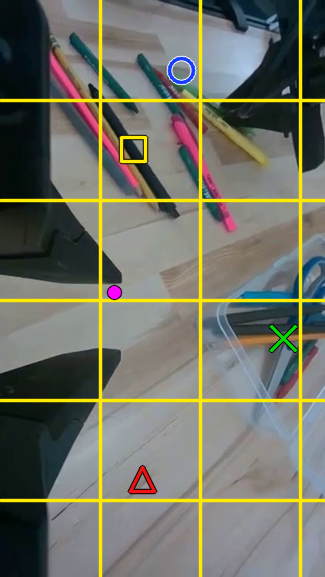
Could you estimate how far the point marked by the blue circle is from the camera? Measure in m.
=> Approx. 0.35 m
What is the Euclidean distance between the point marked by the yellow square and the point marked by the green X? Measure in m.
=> Approx. 0.23 m
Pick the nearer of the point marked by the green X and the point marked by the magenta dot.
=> The point marked by the magenta dot
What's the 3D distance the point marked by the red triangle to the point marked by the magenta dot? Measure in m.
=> Approx. 0.13 m
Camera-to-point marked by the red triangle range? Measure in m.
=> Approx. 0.20 m
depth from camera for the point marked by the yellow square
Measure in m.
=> Approx. 0.27 m
